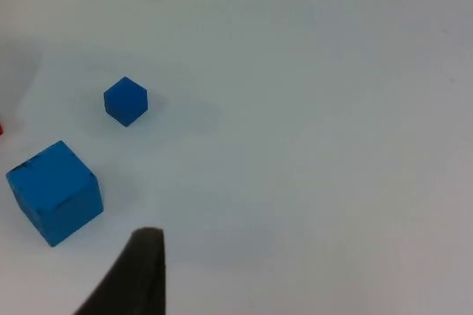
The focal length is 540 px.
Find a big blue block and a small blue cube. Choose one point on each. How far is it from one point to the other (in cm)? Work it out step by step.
Big blue block: pixel (54, 187), depth ≈ 39.6 cm
Small blue cube: pixel (125, 98), depth ≈ 48.3 cm
Gap in the image plane ≈ 8.0 cm
Depth gap = 48.3 - 39.6 = 8.7 cm
Distance = √(gap in the image plane² + depth gap²) = √(8.0² + 8.7²) = 11.8 cm
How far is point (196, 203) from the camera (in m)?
0.445
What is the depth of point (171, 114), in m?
0.508
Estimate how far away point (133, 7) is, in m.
0.612
